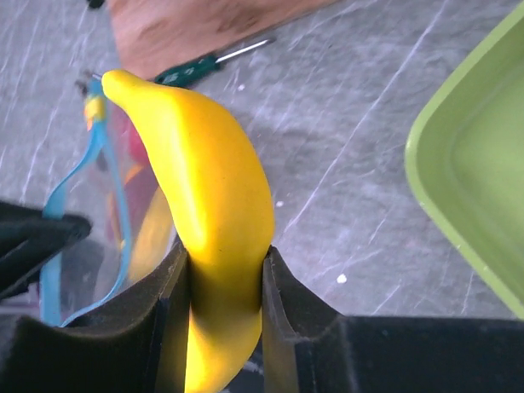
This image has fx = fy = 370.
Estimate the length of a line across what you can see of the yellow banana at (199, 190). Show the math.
Physical span ≈ 10.3 cm
Endpoints: (173, 88), (244, 361)
Span in pixels = √((244 - 173)² + (361 - 88)²) = 282 px
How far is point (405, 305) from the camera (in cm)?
37.4
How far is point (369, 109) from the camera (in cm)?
36.9
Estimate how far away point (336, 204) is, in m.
0.395
